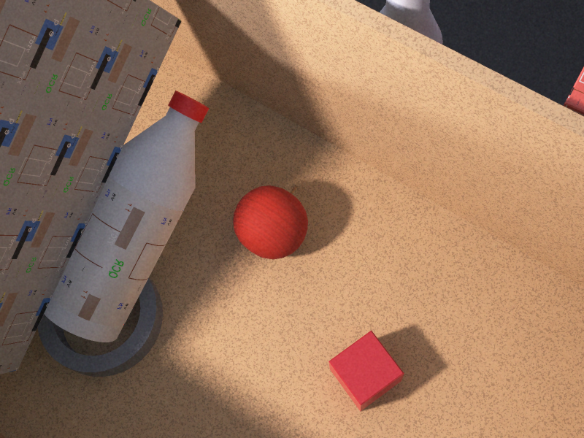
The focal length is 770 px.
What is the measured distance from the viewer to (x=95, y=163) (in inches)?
22.74

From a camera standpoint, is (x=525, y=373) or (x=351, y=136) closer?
(x=525, y=373)

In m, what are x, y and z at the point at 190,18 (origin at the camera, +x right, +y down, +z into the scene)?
(-0.089, -0.174, 0.673)

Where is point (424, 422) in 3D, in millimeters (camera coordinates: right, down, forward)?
(108, 166, 631)

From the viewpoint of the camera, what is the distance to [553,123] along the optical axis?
48.0 centimetres

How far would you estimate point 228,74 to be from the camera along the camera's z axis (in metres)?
0.730

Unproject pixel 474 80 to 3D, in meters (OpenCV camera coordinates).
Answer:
(0.116, -0.088, 0.493)

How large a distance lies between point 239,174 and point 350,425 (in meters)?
0.248

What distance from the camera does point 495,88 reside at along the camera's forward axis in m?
0.490

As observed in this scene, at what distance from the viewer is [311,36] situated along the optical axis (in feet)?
1.871

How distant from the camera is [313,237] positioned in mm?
693

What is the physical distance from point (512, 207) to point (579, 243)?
0.187 feet

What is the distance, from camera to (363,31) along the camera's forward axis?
521 millimetres

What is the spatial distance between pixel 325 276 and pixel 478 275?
132 mm

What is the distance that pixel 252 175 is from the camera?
0.719 m

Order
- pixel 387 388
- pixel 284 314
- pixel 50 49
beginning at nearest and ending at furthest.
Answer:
pixel 50 49 → pixel 387 388 → pixel 284 314

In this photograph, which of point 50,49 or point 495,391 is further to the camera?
point 495,391

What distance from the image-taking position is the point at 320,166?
71.7cm

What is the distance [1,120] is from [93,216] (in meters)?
0.152

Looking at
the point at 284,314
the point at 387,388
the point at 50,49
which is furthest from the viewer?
the point at 284,314

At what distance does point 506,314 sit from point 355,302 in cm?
12.8

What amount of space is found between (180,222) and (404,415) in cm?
26.1

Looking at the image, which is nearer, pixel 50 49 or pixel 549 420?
pixel 50 49
